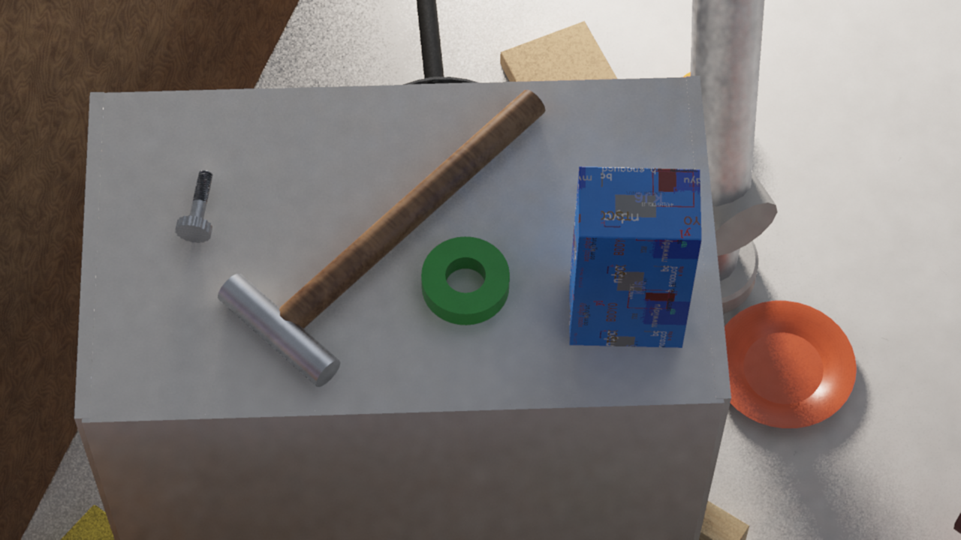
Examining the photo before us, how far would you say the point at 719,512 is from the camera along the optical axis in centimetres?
240.6

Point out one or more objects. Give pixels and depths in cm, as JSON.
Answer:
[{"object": "plate", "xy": [787, 364], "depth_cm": 252.9}]

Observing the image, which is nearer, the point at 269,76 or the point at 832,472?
the point at 832,472

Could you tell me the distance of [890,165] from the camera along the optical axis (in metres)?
2.65

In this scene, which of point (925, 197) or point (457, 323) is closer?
point (457, 323)

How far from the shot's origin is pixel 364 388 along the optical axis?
6.126 feet

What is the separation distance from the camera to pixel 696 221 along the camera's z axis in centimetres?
174.1

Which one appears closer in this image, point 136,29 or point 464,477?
point 464,477

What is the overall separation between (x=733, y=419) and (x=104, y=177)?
0.82 metres

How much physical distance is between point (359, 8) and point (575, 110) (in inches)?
31.66

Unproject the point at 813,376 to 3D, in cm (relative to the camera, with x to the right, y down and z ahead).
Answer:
(34.9, 11.2, 252.2)

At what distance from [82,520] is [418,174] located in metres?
0.65

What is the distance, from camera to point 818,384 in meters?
2.52

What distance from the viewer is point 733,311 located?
2.56 meters

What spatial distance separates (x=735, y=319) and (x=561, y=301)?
67.0cm

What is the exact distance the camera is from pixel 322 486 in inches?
77.77

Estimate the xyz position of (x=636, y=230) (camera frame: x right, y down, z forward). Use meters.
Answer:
(0.113, -0.028, 1.737)

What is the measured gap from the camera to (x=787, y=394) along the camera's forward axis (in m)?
2.51
